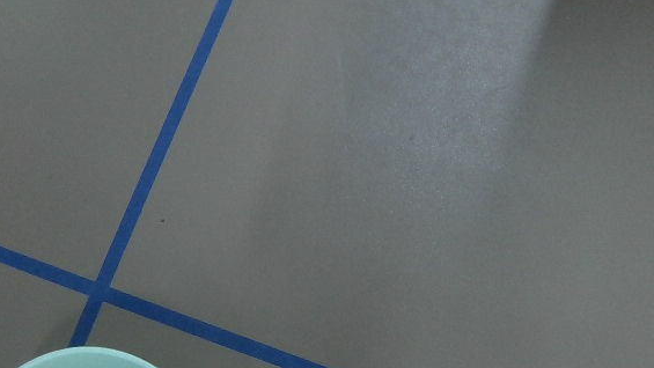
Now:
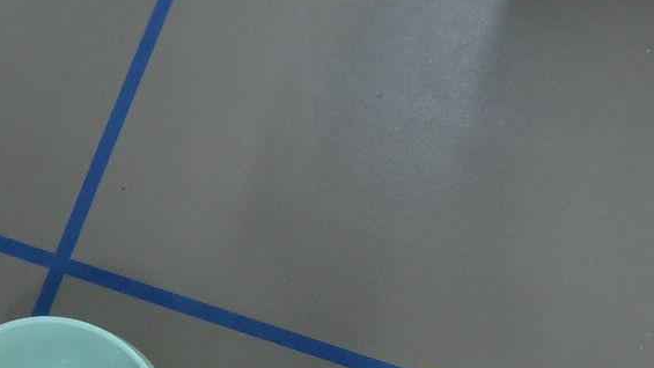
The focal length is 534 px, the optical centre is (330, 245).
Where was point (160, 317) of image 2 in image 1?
[194, 347]
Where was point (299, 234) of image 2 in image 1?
[330, 270]
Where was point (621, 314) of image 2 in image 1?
[642, 357]
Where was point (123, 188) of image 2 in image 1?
[162, 220]
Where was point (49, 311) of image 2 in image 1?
[87, 339]
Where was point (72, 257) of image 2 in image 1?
[111, 285]
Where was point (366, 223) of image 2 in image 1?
[395, 262]
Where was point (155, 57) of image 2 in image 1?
[196, 95]
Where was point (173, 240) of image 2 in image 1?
[208, 272]
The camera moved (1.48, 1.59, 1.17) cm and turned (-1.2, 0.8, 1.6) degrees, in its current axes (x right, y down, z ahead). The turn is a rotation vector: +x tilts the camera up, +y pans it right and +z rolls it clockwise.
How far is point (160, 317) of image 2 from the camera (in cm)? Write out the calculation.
In image 1: (194, 347)
Lens distortion: small
Corrected for the turn = (194, 347) rotated by (1.2, -0.8, -1.6) degrees = (189, 340)
Shift in x = 189 - 160 = 29 px
Pixels from centre = 189 - 330 = -141 px
Depth = (focal length * move right - pixels from centre * move ahead) / shift = (534 * 1.48 - (-141) * 1.17) / 29 = (790.32 - (-164.97)) / 29 = 955.29 / 29 = 32.9 cm
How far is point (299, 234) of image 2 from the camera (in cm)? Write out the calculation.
In image 1: (330, 270)
Lens distortion: small
Corrected for the turn = (330, 270) rotated by (1.2, -0.8, -1.6) degrees = (323, 259)
Shift in y = 259 - 234 = 25 px
Pixels from centre = 259 - 245 = 14 px
Depth = (focal length * move down - pixels from centre * move ahead) / shift = (534 * 1.59 - 14 * 1.17) / 25 = (849.06 - 16.38) / 25 = 832.68 / 25 = 33.3 cm
